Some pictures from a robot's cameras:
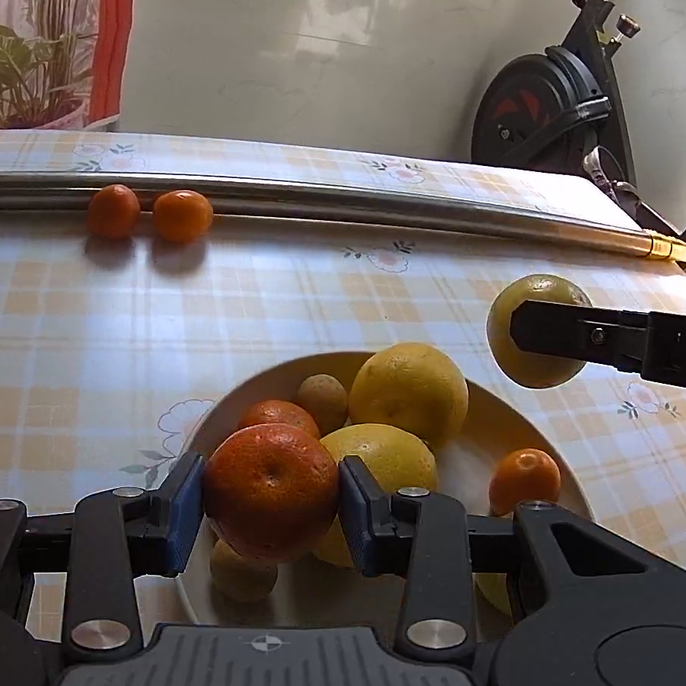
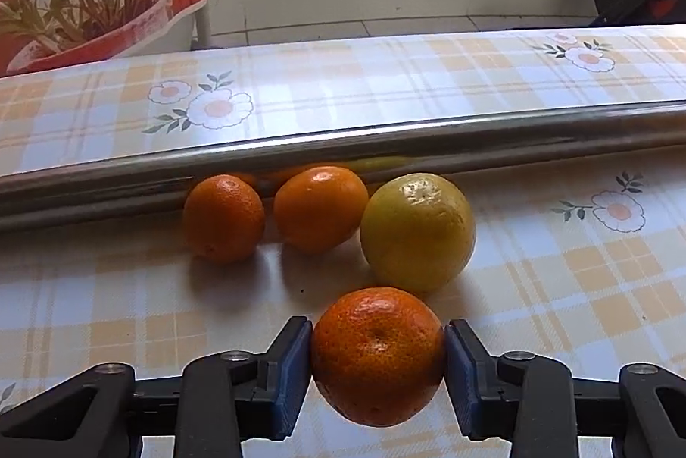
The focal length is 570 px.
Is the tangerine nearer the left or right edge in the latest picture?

left

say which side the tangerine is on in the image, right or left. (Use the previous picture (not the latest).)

left

